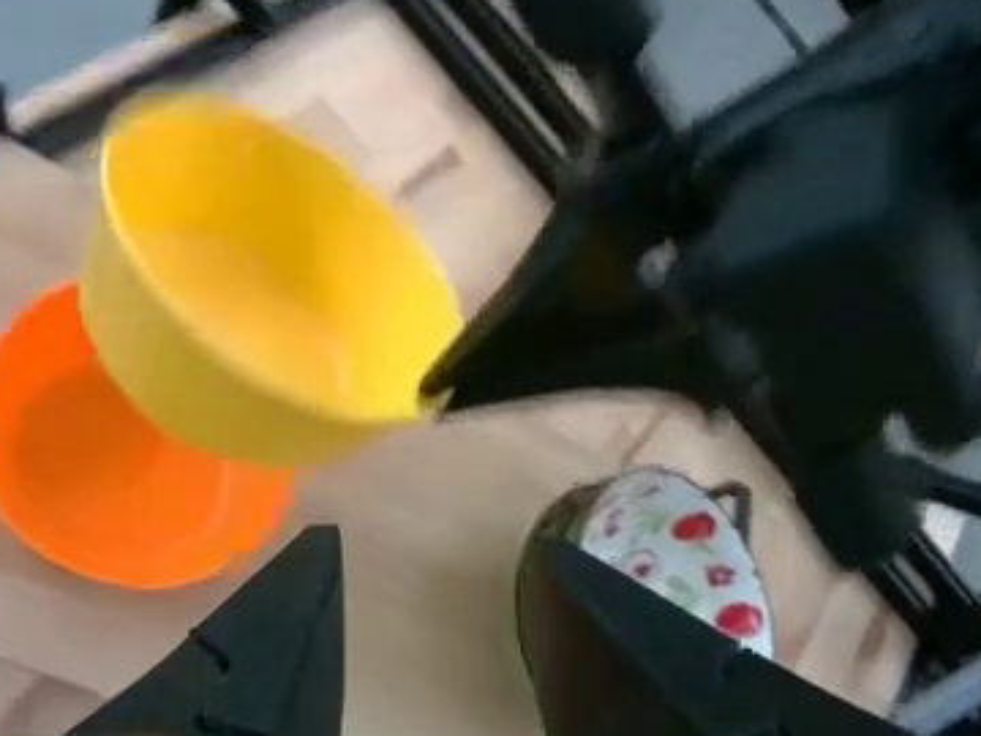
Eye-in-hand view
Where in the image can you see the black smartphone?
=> The camera can't see the black smartphone from here.
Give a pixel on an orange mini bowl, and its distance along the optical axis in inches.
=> (88, 464), 13.0 inches
